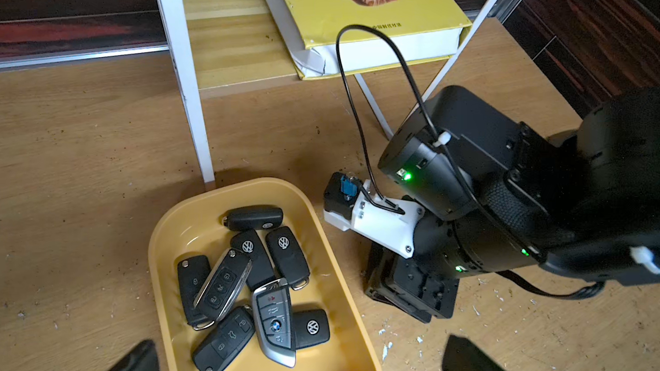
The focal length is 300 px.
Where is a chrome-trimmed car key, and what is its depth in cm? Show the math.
Position in the image: (227, 277)
Opposite edges: (208, 276), (239, 293)
Apparent size = √((239 − 208)² + (293 − 276)²) = 35 px
True size ≈ 3.5 cm
Depth = focal length × true size / apparent size = 300 × 3.5 / 35 = 30.0 cm
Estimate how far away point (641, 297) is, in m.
0.429
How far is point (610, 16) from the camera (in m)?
0.542
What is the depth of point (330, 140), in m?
0.446
